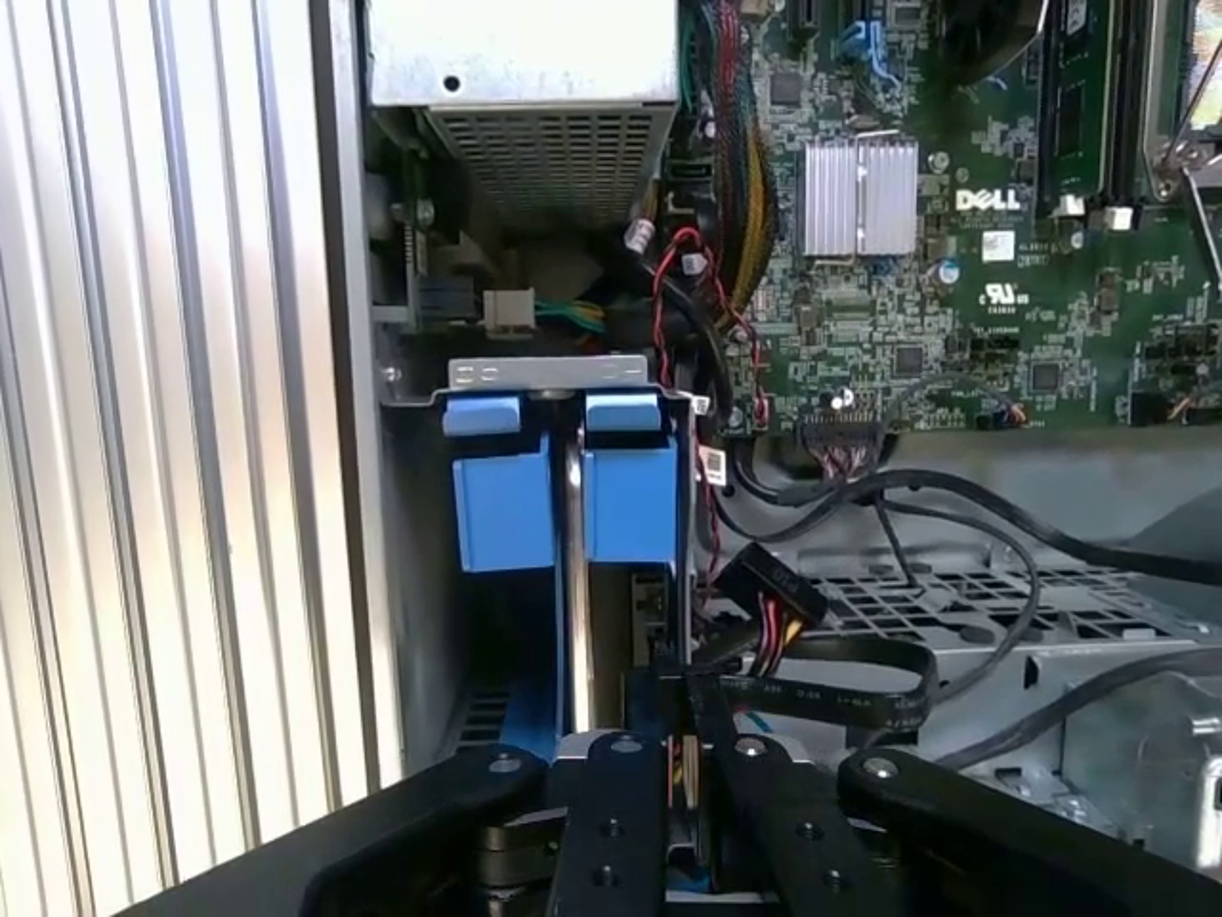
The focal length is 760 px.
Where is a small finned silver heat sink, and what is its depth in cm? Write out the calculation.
Pixel: (860, 197)
Endpoints: (800, 197), (917, 197)
Size in pixels = 917 - 800 = 117 px
Actual size ≈ 4.6 cm
Depth = focal length * actual size / size in pixels = 760 * 4.6 / 117 = 29.9 cm
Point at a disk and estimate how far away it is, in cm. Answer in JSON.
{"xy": [629, 501], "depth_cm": 17.3}
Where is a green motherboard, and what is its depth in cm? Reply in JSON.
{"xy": [955, 251], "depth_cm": 30.3}
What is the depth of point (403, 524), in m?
0.18
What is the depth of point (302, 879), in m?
0.08
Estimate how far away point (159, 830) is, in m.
0.34
